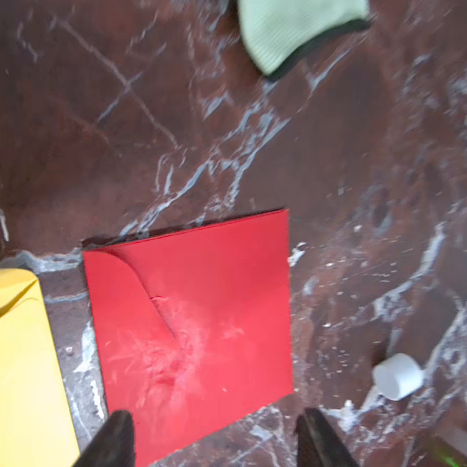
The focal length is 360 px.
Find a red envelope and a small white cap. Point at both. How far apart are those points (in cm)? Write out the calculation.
Red envelope: at (191, 295), depth ≈ 17.8 cm
Small white cap: at (399, 379), depth ≈ 24.2 cm
Offset in the image plane ≈ 15.1 cm
Depth offset = 24.2 - 17.8 = 6.4 cm
Total distance = √(offset in the image plane² + depth offset²) = √(15.1² + 6.4²) = 16.4 cm
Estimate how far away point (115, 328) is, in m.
0.162
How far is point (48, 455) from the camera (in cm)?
15.9
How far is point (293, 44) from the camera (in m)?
0.165
